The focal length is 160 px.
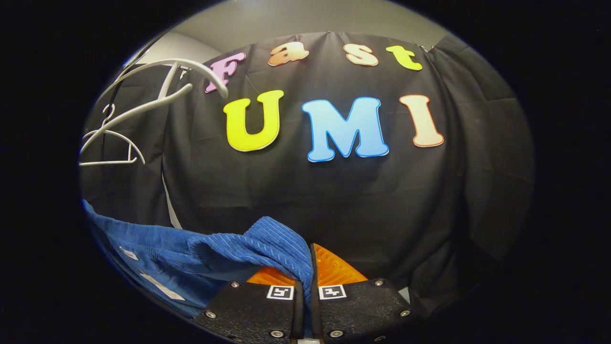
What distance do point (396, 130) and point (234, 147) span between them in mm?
750

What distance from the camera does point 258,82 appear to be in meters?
0.65

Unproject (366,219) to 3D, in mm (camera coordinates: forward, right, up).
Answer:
(584, 255, -208)

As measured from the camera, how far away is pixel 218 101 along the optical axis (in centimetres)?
67.6

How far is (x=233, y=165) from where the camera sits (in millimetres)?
666

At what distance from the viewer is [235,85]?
666mm

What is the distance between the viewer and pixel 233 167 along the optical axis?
0.67 m

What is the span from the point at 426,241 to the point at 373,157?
61.2cm

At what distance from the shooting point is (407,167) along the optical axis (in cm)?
53.8

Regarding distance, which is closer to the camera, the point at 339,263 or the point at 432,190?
the point at 339,263

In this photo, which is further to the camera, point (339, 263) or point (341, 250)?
point (341, 250)

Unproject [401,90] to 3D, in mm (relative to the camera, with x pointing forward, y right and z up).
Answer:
(515, 460, 466)

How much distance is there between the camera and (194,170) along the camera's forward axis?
671 mm

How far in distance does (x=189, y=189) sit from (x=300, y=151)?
0.67 metres

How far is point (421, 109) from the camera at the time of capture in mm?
491

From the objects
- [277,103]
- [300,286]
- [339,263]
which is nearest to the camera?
[300,286]

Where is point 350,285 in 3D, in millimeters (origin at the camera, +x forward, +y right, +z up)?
(65, 26, -74)

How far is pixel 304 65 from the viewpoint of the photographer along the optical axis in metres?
0.60

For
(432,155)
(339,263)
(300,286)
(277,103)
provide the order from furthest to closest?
(277,103) → (432,155) → (339,263) → (300,286)

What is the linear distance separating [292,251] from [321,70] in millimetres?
817

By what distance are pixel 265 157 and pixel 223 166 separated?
0.745ft

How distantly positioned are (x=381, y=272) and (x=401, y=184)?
55.0 cm

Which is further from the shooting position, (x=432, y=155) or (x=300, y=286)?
(x=432, y=155)
